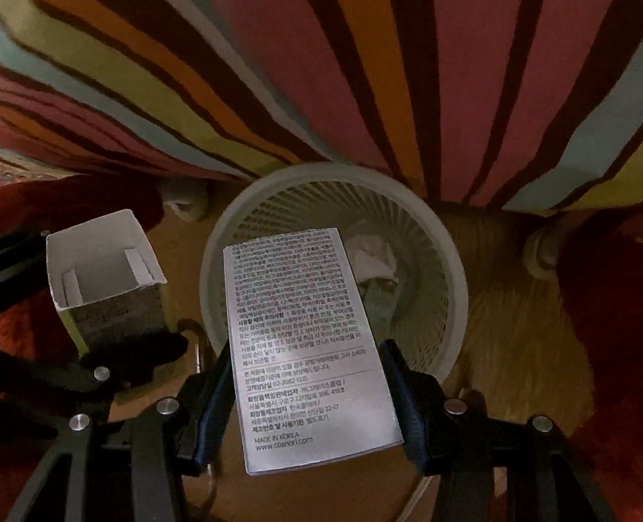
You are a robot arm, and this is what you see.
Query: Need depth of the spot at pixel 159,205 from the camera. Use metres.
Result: about 0.405 m
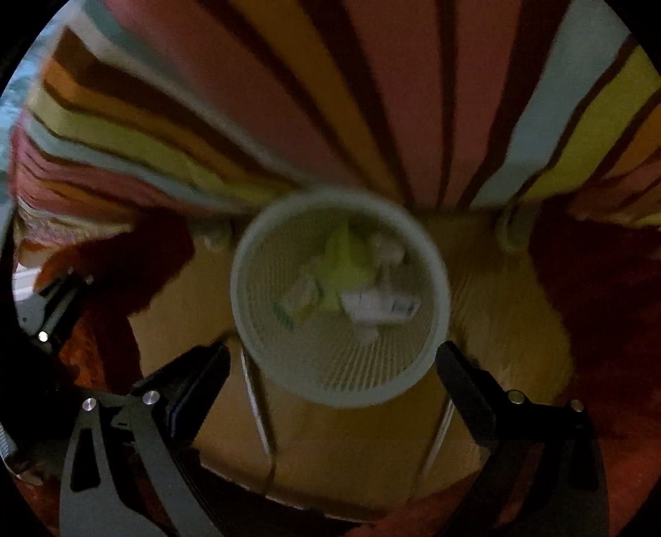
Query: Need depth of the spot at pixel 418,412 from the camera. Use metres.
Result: about 0.494 m
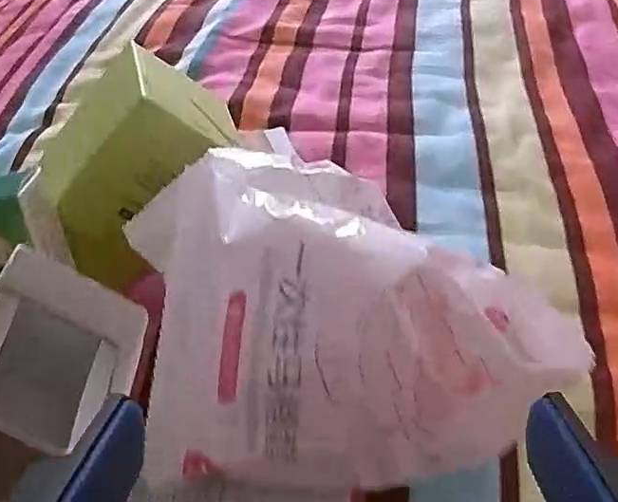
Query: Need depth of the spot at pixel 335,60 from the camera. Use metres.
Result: about 0.356 m
